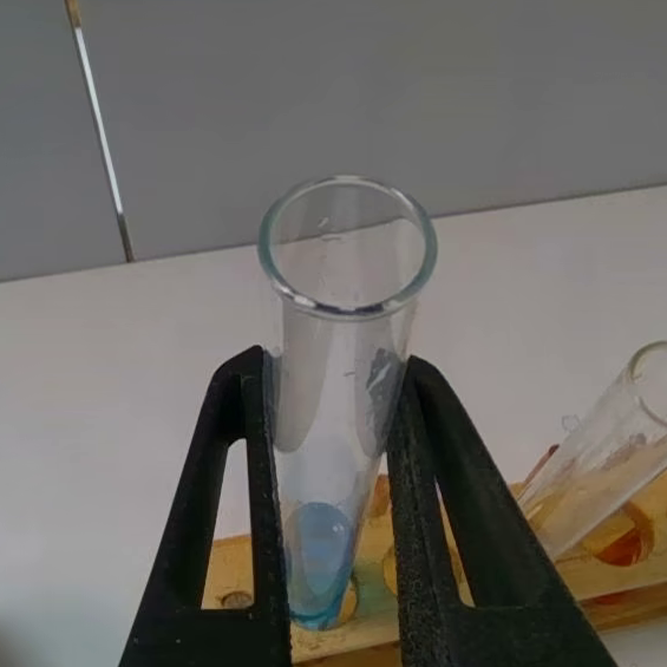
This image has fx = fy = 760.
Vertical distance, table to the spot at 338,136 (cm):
6.5
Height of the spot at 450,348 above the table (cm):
0.0
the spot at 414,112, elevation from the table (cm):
7.3
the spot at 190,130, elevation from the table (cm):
8.1
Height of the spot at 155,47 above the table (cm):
12.1
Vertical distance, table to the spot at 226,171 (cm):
5.4
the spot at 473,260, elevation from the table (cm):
0.0
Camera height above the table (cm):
30.5
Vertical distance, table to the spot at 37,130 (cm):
9.1
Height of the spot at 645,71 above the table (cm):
8.0
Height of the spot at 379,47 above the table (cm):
10.9
